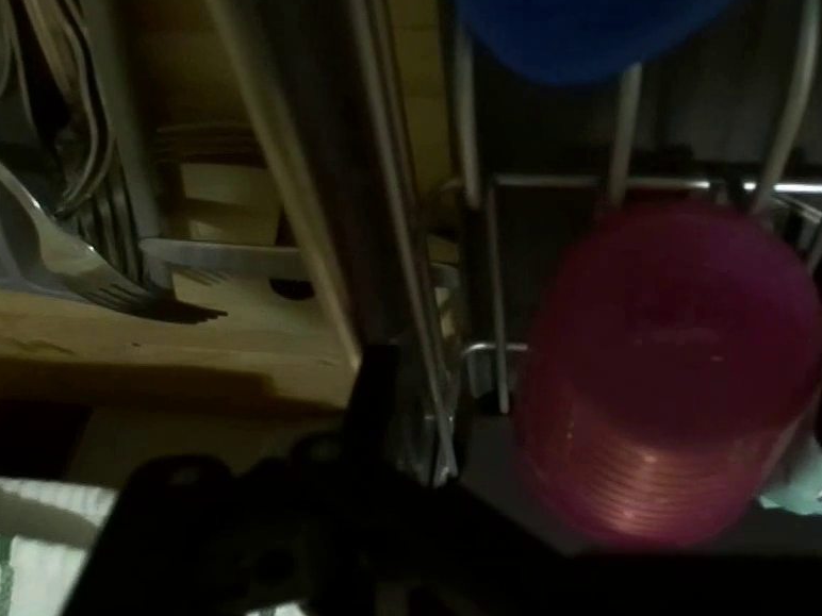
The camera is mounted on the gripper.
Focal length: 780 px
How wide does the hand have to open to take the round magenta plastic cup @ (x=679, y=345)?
58 mm.

